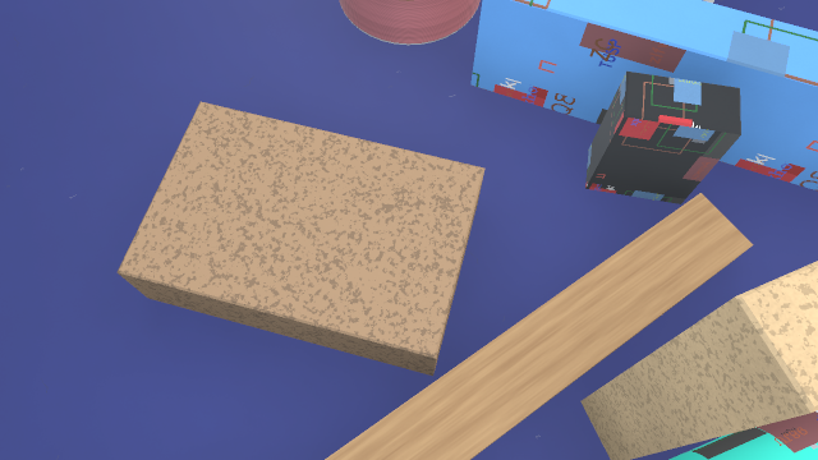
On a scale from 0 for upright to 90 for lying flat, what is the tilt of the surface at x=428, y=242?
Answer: 90°
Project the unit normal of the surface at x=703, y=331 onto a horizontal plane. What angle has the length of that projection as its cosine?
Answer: 0°
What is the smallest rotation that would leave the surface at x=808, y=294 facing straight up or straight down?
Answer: 0°
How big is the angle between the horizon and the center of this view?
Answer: 66°
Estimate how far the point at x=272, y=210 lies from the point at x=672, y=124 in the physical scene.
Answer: 6.0in
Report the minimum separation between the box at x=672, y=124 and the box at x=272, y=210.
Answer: 1.9in
